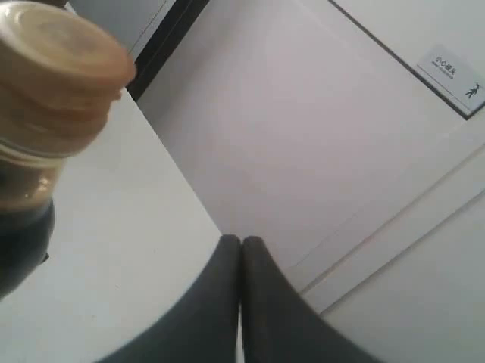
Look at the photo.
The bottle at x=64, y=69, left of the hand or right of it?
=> left
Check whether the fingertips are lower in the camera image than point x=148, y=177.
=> yes
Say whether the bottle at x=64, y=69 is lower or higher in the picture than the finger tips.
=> higher
